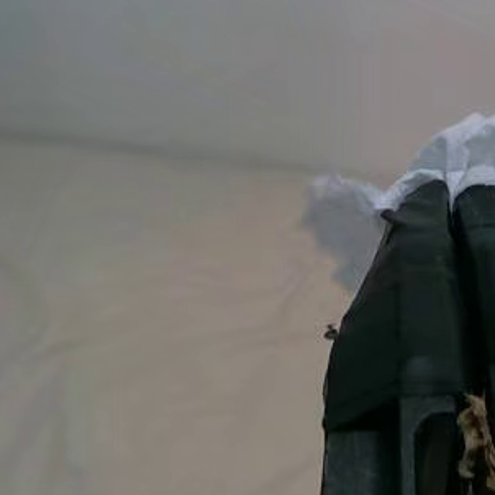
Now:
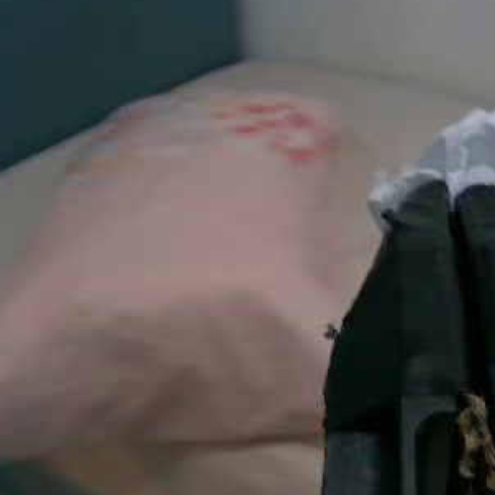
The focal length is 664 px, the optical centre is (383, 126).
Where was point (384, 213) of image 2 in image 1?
on the gripper
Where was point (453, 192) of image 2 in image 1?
on the gripper
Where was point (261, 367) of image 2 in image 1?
out of view
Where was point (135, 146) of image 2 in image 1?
out of view
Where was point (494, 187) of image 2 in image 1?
on the gripper
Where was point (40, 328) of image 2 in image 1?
out of view
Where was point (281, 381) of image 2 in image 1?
out of view
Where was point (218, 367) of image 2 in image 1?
out of view
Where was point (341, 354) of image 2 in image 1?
on the gripper
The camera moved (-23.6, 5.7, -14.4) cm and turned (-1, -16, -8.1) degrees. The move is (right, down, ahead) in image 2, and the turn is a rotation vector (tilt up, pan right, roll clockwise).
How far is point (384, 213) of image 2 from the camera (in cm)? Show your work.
In image 1: it moves with the camera, so can't triangulate
Depth ≈ 9.4 cm
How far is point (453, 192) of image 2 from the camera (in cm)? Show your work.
In image 1: it moves with the camera, so can't triangulate
Depth ≈ 9.8 cm
